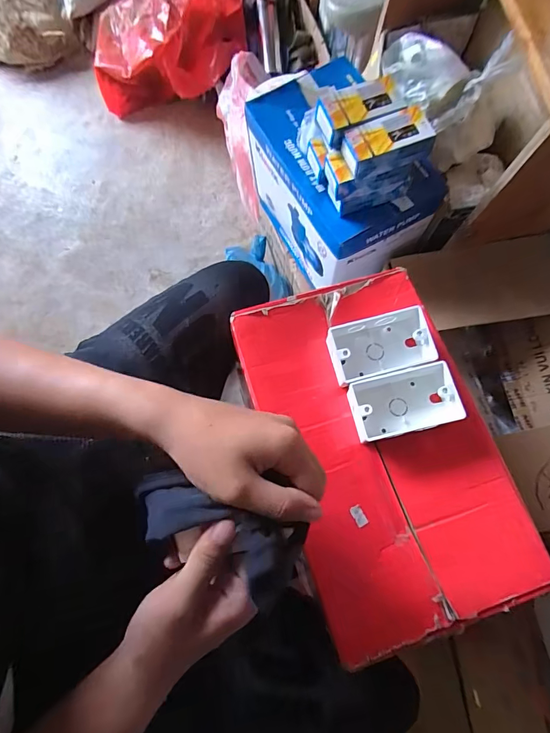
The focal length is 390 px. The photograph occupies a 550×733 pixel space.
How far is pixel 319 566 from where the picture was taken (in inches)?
15.18

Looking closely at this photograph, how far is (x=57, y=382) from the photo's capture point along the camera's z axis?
0.916 feet

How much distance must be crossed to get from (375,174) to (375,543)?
462mm

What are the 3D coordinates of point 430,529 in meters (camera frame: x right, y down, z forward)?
(0.162, 0.169, 0.409)

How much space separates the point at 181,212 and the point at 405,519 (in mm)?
1016

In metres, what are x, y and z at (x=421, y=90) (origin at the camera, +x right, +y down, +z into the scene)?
(0.240, -0.451, 0.643)

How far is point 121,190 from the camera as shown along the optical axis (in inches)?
44.17

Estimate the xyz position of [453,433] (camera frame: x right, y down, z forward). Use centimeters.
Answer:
(19.6, 7.3, 43.1)

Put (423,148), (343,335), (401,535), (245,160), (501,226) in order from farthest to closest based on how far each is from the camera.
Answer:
1. (245,160)
2. (501,226)
3. (423,148)
4. (343,335)
5. (401,535)

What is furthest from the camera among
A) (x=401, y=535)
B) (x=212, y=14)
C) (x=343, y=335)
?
(x=212, y=14)

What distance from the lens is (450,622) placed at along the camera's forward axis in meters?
0.37

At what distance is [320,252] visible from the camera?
2.230 feet

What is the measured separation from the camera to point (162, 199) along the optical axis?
3.725ft

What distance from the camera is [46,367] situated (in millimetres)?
284

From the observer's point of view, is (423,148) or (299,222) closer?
(423,148)

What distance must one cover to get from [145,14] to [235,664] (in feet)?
4.55

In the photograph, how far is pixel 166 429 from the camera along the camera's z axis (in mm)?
258

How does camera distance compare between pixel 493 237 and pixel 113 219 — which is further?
pixel 113 219

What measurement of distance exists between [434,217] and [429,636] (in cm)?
59.4

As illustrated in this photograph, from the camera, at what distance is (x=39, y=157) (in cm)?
114.6

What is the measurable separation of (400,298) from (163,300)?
0.987 feet

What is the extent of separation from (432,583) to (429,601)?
0.02m

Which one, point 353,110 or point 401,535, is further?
point 353,110
